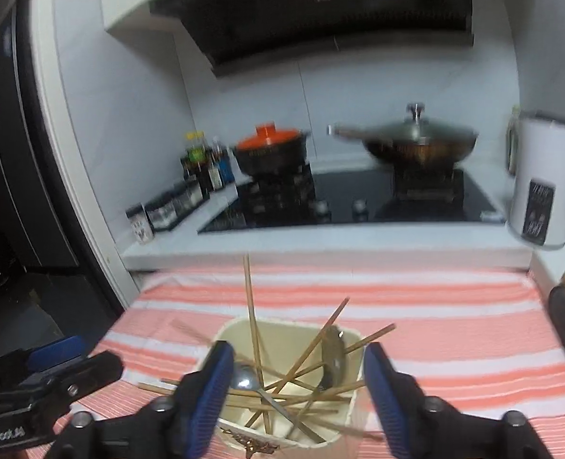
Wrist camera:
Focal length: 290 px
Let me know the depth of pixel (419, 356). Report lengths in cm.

34.3 cm, roughly.

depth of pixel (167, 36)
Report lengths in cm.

Around 94.5 cm.

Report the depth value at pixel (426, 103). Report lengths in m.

The depth is 0.854 m.

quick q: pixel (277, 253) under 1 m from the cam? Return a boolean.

true

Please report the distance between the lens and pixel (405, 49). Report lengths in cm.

Somewhere near 79.3 cm.

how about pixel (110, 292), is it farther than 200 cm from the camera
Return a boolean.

false

